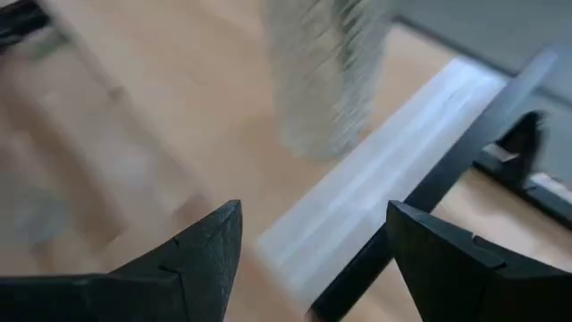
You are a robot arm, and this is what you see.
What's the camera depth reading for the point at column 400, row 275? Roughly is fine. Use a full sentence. The camera depth at the point at column 400, row 275 is 27cm.
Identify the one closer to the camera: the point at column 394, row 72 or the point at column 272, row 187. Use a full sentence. Of the point at column 394, row 72 and the point at column 272, row 187, the lower depth value goes to the point at column 272, row 187.
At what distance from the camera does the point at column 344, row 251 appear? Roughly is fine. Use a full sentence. The distance between the lens and the point at column 344, row 251 is 14cm.
